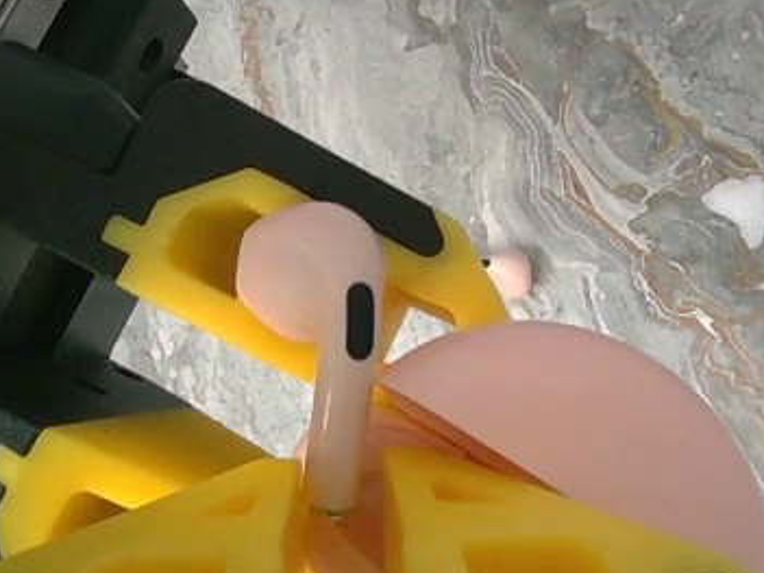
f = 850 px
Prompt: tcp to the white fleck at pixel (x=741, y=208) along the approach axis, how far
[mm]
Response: 160mm in the pointing direction.

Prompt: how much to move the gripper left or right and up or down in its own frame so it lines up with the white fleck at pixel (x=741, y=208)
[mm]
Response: Go 125mm right and 50mm down.

